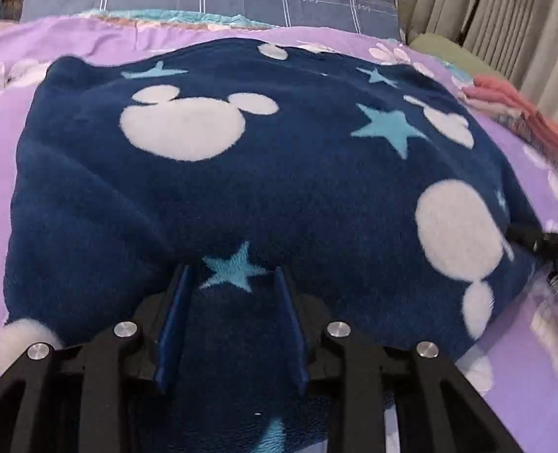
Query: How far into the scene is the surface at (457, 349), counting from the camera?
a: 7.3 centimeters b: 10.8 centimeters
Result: b
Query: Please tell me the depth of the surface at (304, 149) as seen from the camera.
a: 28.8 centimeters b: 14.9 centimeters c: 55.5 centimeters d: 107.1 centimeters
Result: b
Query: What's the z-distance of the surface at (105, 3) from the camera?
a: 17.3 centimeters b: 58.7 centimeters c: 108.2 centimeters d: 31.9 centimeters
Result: b
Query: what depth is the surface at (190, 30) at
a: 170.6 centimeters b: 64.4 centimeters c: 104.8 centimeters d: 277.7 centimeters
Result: b
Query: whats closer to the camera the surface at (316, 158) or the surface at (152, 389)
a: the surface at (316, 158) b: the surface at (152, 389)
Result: b
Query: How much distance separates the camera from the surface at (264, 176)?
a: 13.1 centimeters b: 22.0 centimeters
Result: a
